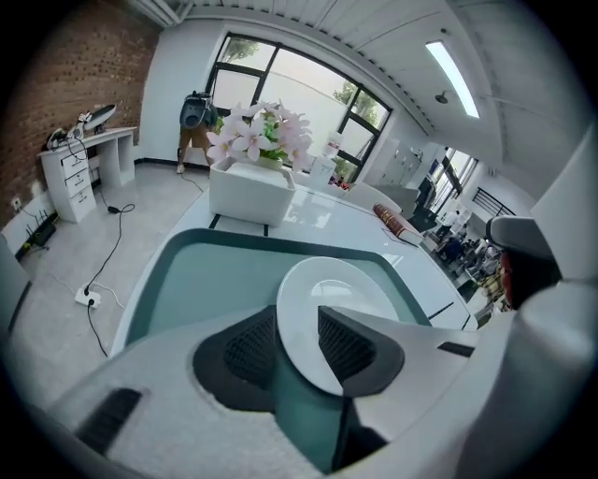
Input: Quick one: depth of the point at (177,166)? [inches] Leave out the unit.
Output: 69.5
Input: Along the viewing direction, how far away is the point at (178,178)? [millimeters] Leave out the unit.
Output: 1684
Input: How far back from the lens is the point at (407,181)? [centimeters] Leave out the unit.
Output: 260.3
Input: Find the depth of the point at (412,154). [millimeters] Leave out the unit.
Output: 2209
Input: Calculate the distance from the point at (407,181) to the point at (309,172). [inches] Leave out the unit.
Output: 89.0
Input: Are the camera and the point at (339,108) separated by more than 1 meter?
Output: Yes.
